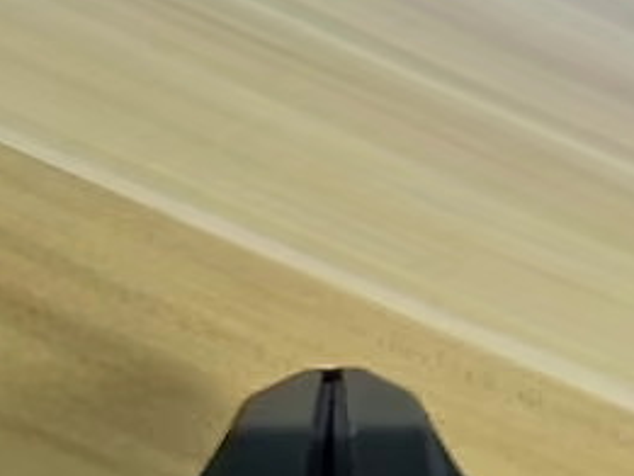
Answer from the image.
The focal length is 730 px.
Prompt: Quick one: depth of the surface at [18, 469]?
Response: About 10.2cm

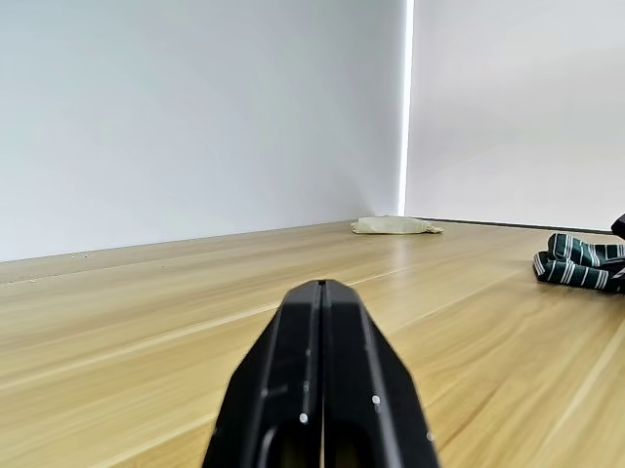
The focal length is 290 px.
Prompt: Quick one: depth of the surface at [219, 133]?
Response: About 65.0cm

